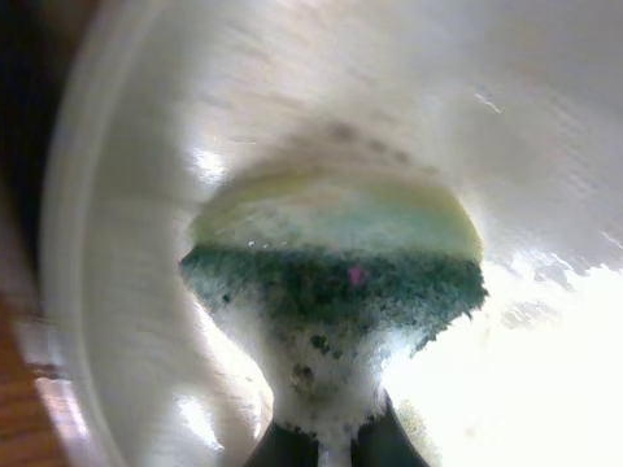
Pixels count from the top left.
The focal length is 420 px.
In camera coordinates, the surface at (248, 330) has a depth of 0.073 m.
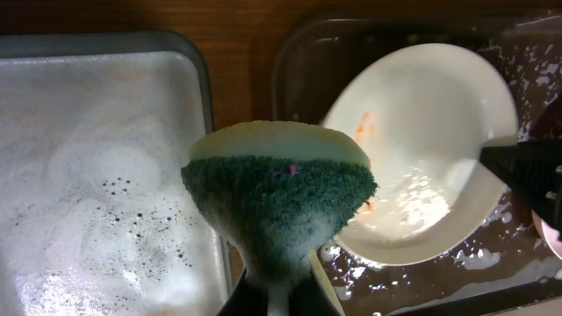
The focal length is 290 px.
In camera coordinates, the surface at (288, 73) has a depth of 0.212 m.
